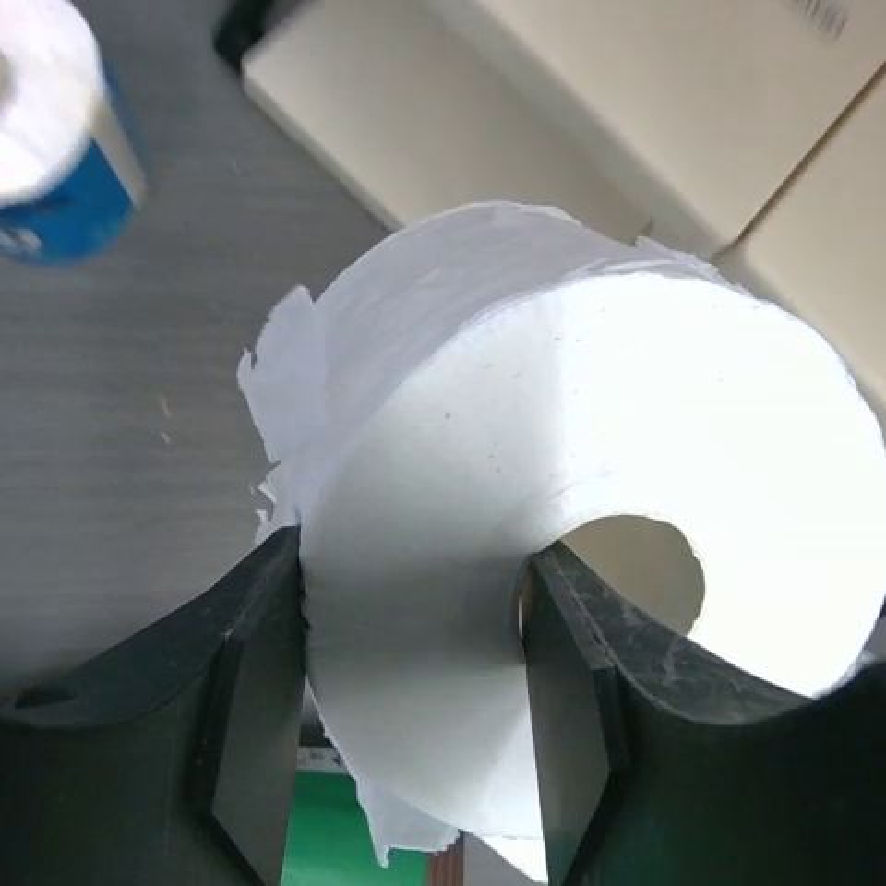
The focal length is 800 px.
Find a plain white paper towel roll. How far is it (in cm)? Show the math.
Location: (528, 383)
Opposite edges: (308, 618), (829, 348)
Span in pixels = √((829 - 308)² + (618 - 348)²) = 587 px
Real span ≈ 9.7 cm
Depth = focal length × real span / span in pixels = 800 × 9.7 / 587 = 13.2 cm
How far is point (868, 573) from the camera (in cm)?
14.8
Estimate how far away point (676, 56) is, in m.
0.264
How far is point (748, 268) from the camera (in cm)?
26.6
